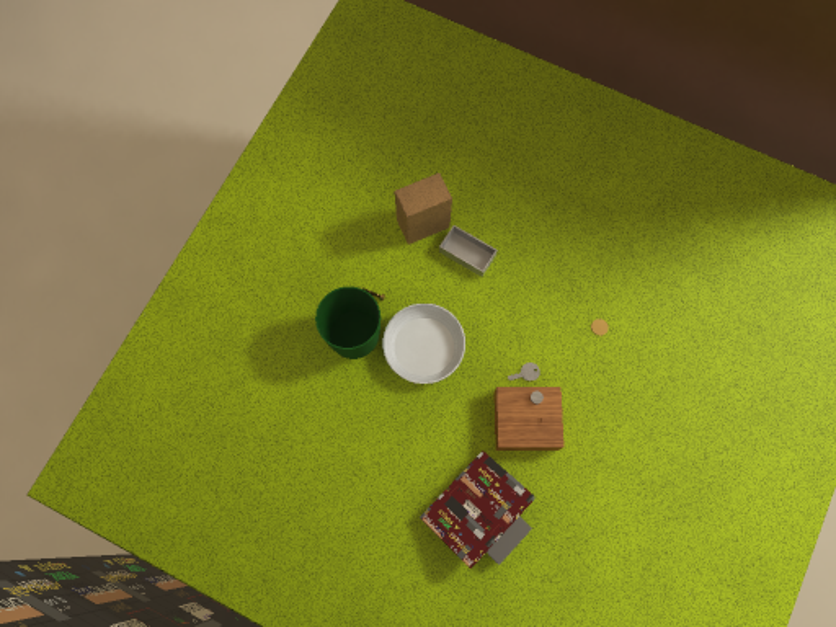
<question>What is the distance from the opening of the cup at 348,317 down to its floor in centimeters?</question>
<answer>7.9 cm</answer>
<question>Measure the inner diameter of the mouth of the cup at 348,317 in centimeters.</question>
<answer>7.5 cm</answer>
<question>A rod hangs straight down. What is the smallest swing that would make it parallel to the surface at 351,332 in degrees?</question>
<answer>90°</answer>
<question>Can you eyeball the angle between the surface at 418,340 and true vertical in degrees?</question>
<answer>90°</answer>
